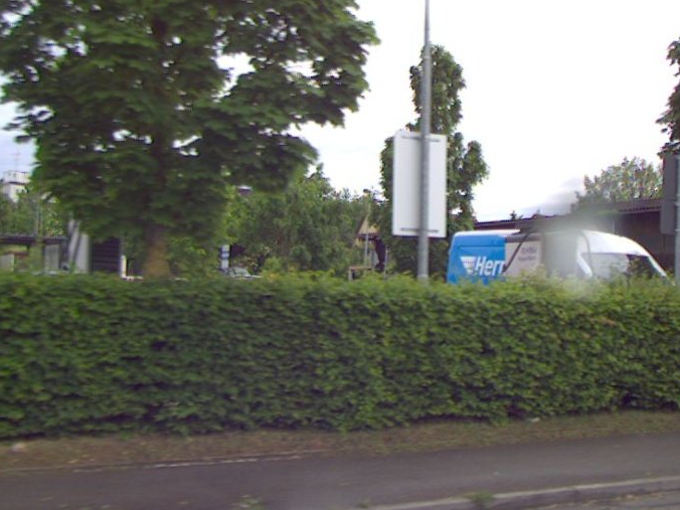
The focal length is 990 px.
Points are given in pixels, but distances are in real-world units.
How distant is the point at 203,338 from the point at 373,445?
2.02 m

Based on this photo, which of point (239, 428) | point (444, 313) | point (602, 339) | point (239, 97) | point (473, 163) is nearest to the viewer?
point (239, 97)

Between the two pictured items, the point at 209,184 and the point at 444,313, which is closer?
the point at 209,184

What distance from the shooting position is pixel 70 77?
371 inches

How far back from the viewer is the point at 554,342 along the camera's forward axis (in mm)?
11767

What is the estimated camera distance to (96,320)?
30.1ft

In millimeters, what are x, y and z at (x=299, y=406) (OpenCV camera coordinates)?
(-426, 1529, 10295)

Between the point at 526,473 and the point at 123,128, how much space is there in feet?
15.3

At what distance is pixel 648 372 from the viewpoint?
41.5ft

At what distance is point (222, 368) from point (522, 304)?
3.74 meters

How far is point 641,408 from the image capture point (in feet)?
40.5

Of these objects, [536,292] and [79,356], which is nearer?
[79,356]

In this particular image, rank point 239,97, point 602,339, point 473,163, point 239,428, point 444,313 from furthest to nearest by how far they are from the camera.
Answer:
point 473,163, point 602,339, point 444,313, point 239,428, point 239,97

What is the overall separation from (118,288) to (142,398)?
1156 millimetres

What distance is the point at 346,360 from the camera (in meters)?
10.5

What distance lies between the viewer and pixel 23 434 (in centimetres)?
890

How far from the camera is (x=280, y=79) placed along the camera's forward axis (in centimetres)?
879

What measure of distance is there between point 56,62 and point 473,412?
5.79m

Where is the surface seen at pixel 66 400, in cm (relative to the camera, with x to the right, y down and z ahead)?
(-253, 130, 915)

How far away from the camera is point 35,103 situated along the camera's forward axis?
9624mm

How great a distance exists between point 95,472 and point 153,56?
4.03 m

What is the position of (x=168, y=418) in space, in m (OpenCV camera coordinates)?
(-1.67, 1.53, 9.59)
